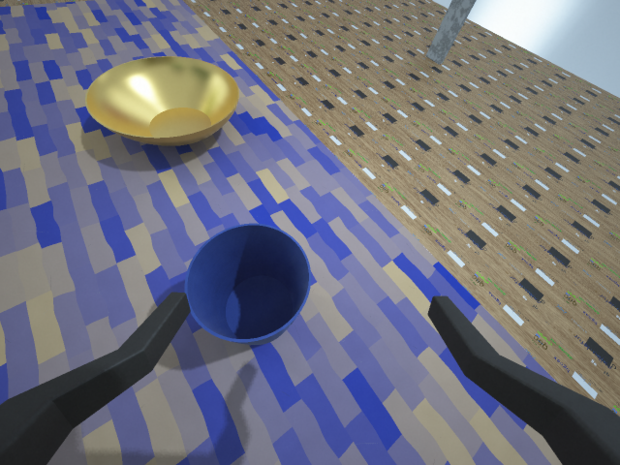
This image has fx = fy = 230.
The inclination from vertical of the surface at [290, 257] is 3°.
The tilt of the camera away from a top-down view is 31°.
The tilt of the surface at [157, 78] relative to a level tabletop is 47°.
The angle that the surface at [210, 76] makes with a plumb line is 36°.
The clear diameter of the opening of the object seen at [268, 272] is 7.1 centimeters.
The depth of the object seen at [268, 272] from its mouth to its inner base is 8.5 centimeters.
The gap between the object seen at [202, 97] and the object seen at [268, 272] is 15.4 centimeters.
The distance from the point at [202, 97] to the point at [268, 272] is 28.3 centimeters.
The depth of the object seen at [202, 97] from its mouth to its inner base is 4.5 centimeters.
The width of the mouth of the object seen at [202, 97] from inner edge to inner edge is 16.3 centimeters.
